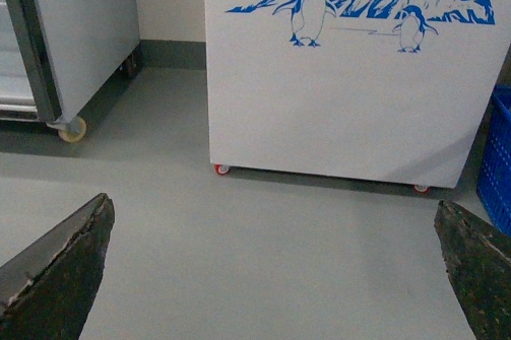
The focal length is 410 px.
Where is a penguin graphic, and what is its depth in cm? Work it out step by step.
Pixel: (412, 24)
Edges: (398, 15), (420, 44)
Size in pixels = √((420 - 398)² + (44 - 15)²) = 36 px
Real size ≈ 5.9 cm
Depth = focal length × real size / size in pixels = 410 × 5.9 / 36 = 67.2 cm
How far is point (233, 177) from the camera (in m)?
0.893
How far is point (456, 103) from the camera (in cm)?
70.4
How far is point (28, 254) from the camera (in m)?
0.075
